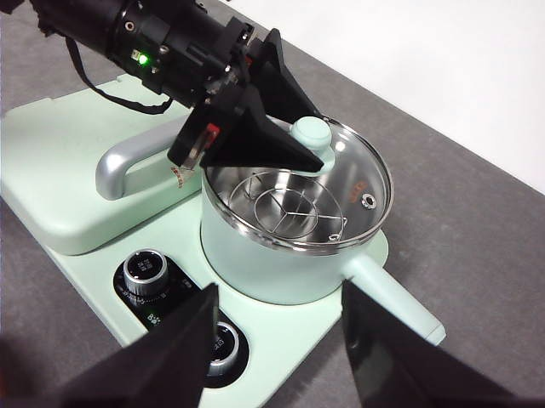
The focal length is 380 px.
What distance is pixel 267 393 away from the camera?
11.11 inches

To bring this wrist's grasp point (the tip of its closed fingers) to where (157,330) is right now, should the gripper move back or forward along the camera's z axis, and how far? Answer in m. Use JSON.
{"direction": "back", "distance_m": 0.033}

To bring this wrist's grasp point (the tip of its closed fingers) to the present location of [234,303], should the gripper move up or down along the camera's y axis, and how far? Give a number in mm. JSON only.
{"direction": "down", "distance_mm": 55}

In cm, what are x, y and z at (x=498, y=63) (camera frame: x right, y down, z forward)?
(31.5, -20.1, 55.4)

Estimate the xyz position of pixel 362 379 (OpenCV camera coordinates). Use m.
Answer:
(0.022, 0.046, 0.100)

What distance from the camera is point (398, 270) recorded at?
1.460 feet

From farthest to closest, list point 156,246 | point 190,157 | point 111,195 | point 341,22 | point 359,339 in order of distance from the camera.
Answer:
1. point 341,22
2. point 156,246
3. point 111,195
4. point 190,157
5. point 359,339

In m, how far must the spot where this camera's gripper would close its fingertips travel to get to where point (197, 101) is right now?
0.16

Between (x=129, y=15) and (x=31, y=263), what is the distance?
266 mm

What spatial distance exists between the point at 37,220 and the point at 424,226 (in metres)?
0.43

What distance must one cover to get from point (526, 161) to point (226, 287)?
0.52 metres

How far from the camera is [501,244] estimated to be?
0.50 metres

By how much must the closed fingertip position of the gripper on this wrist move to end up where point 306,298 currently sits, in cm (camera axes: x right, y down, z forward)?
(2.2, 5.1, 20.0)

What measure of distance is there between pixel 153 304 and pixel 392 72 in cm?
55.5

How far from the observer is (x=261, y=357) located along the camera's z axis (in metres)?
0.30

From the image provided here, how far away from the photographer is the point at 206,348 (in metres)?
0.10

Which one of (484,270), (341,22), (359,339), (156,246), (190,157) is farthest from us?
(341,22)

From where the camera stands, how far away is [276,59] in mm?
281

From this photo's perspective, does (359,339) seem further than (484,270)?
No

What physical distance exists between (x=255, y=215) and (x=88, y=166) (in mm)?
155

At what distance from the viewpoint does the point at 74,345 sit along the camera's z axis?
1.083 ft

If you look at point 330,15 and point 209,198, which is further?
point 330,15

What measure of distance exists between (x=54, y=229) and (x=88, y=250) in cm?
3.1

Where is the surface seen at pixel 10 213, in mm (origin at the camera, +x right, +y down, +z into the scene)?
(-280, 11, 401)

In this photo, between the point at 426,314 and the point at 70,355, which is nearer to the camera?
the point at 426,314

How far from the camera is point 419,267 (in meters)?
0.45

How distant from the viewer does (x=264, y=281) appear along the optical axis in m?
0.30
